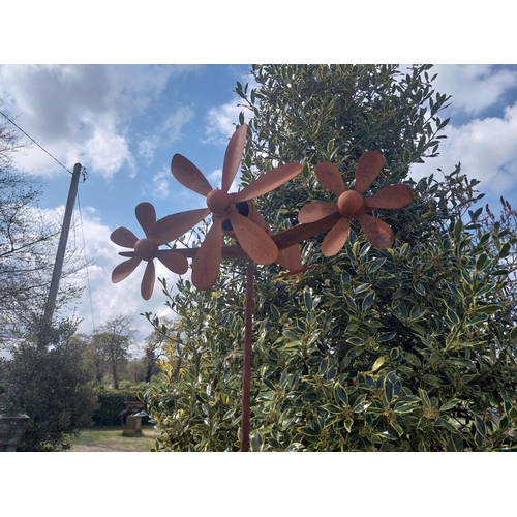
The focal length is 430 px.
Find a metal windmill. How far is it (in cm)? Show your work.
Pixel: (253, 227)
Endpoints: (114, 271), (408, 187)
Apparent size = sqrt((408 - 114)^2 + (271 - 187)^2) = 306 px
Actual size ≈ 74.5 cm
Distance = focal length * actual size / apparent size = 430 * 74.5 / 306 = 104.7 cm
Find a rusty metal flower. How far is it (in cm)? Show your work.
Pixel: (222, 210)
Endpoints: (193, 282), (245, 125)
Apparent size = sqrt((245 - 193)^2 + (282 - 125)^2) = 165 px
Actual size ≈ 39.5 cm
Distance = focal length * actual size / apparent size = 430 * 39.5 / 165 = 102.9 cm
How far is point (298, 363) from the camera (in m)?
1.443
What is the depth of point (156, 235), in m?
1.072
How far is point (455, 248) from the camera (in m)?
1.443
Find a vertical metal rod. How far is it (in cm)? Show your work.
Pixel: (247, 360)
Endpoints: (243, 451), (251, 261)
Apparent size = sqrt((251 - 243)^2 + (451 - 261)^2) = 190 px
Actual size ≈ 47.7 cm
Distance = focal length * actual size / apparent size = 430 * 47.7 / 190 = 108.0 cm
